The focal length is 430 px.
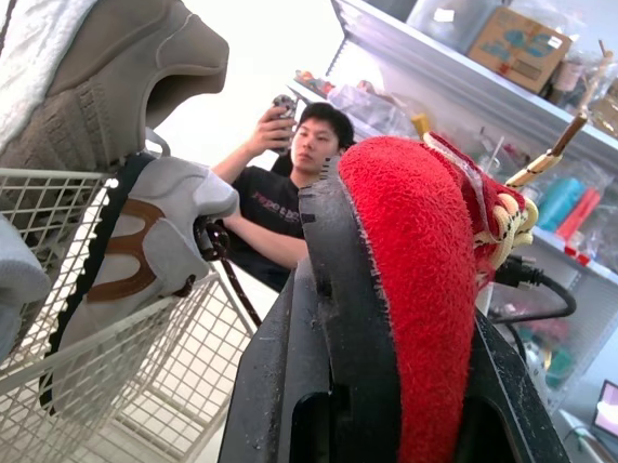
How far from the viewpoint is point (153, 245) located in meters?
0.236

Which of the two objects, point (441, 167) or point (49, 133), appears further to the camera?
point (49, 133)

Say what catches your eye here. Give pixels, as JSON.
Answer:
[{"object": "seated person", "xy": [291, 188]}]

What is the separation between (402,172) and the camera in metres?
0.068

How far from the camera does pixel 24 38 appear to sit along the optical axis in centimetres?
23.5

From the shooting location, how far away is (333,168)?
0.254 feet

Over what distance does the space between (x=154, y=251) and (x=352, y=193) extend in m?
0.191

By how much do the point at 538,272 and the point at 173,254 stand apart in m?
0.209

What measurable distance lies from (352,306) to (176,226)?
19.6 centimetres

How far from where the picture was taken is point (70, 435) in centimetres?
26.6

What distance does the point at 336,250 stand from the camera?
0.065 metres

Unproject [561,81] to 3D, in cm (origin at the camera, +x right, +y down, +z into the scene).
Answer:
(82.5, -49.1, 135.1)

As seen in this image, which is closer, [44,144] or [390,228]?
[390,228]

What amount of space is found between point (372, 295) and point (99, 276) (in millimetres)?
220

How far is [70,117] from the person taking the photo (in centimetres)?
22.8

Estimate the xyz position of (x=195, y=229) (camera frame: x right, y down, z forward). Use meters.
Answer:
(-0.066, -0.001, 0.253)

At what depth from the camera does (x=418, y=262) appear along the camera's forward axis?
6.0 cm
